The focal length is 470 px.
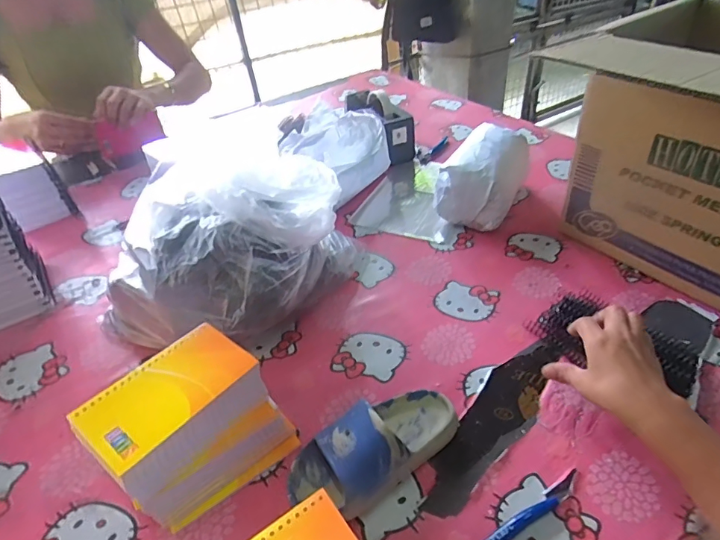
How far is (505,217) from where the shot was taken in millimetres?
741

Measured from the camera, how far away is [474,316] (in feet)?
1.976

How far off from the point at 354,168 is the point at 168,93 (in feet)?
2.001

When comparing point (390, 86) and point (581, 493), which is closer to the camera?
point (581, 493)

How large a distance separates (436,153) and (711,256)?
23.77 inches

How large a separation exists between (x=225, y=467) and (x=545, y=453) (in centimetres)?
30.5

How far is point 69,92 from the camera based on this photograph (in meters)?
1.206

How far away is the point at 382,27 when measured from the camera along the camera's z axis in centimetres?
205.6

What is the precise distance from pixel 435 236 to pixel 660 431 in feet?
1.457

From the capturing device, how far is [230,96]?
71.14 inches

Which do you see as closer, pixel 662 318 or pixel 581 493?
pixel 581 493

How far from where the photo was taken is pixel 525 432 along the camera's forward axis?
46.8 centimetres

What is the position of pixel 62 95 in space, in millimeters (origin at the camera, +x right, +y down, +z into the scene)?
(-712, -422, 1200)

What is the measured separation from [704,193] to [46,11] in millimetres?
1347

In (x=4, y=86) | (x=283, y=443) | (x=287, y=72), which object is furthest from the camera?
(x=287, y=72)

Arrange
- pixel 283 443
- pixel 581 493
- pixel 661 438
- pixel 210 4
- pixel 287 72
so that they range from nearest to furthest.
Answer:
pixel 661 438 < pixel 581 493 < pixel 283 443 < pixel 210 4 < pixel 287 72

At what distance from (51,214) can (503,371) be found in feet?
2.550

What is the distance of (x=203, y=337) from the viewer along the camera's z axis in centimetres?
45.8

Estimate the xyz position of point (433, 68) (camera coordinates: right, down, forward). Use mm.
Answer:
(361, -982, 2255)

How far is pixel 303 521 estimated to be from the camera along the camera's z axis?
33.0 centimetres

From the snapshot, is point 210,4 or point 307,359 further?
point 210,4

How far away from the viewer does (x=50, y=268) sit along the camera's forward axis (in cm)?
77.1

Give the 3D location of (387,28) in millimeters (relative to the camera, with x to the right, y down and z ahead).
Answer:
(130, -1098, 2119)
